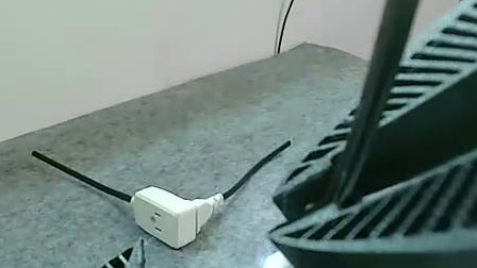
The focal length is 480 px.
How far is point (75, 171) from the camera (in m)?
0.408
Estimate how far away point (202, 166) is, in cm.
42.3
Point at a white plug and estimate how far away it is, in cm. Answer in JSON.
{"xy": [173, 218], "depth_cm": 31.4}
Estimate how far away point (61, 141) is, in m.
0.475
